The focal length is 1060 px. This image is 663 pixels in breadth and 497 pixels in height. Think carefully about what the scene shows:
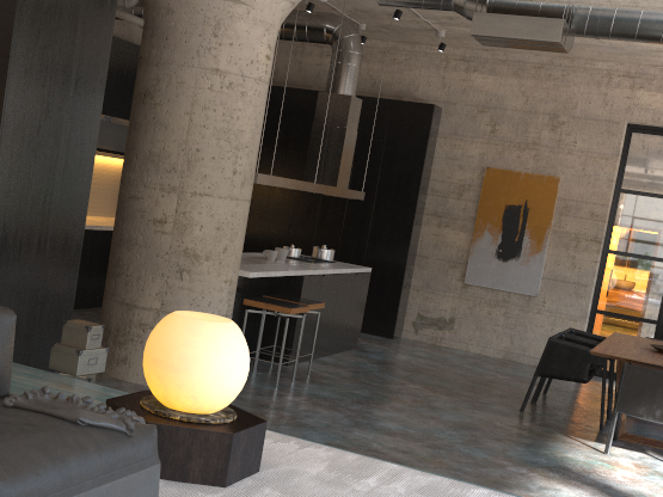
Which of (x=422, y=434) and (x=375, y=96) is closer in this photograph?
(x=422, y=434)

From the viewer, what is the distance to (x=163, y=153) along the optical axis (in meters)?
8.14

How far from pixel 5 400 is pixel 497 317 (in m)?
10.7

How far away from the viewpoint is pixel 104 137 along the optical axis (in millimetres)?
13398

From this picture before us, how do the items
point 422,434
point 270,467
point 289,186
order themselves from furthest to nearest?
1. point 289,186
2. point 422,434
3. point 270,467

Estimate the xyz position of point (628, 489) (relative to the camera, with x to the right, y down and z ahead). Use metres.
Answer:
(2.08, 1.70, 7.64)

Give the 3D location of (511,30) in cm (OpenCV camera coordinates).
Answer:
(131, -160, 805)

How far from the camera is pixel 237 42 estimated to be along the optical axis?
8.16 meters

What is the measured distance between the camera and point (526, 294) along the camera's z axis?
13.6 metres

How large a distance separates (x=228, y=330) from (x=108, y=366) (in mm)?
4181

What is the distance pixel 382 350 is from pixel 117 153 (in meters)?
4.05

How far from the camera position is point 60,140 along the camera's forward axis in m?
6.25

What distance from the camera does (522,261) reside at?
44.6 ft

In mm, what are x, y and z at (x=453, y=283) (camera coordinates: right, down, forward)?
(1557, 460, 13897)

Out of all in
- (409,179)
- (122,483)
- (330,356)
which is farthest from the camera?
(409,179)

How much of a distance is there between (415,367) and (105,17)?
20.6 ft

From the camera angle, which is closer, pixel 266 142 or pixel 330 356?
pixel 330 356

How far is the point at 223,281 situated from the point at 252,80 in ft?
5.23

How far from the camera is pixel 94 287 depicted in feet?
38.9

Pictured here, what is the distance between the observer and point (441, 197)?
550 inches

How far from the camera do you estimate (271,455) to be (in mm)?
4944

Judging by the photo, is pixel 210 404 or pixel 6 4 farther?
pixel 6 4

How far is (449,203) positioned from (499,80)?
165cm
